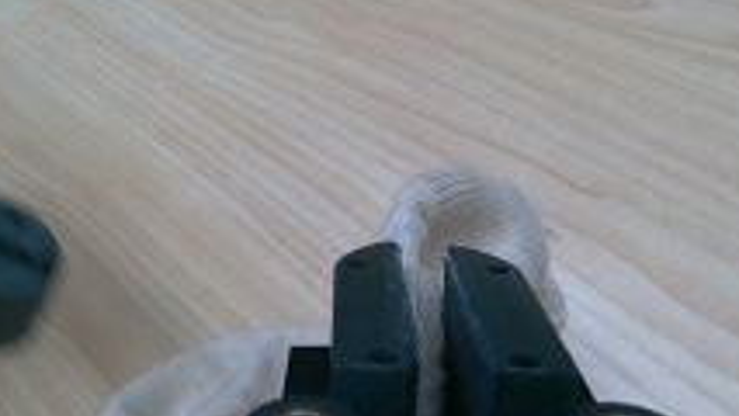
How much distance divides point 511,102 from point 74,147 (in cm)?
15.4

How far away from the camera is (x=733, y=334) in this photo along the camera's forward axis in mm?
183

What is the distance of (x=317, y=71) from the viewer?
285 millimetres

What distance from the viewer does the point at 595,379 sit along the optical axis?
17.9cm

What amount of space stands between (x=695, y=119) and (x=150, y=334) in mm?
178

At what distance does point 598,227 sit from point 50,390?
15.7 centimetres

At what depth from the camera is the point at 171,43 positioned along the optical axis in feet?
1.025

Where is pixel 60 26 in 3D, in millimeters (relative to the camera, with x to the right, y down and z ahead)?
(-134, -78, 333)

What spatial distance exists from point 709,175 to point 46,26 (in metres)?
0.274

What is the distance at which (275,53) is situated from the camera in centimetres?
29.7

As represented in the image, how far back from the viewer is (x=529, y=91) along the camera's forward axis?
261 millimetres

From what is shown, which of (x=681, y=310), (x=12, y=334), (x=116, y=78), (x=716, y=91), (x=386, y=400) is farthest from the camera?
(x=116, y=78)

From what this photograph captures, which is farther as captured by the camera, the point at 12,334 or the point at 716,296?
the point at 716,296

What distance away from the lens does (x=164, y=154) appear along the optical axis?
0.855 ft

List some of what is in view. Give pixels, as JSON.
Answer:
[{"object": "cloth", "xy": [456, 223]}]

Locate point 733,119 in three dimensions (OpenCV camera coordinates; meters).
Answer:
(0.113, -0.027, 0.239)

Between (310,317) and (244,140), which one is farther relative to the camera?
(244,140)

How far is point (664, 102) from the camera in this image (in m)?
0.248
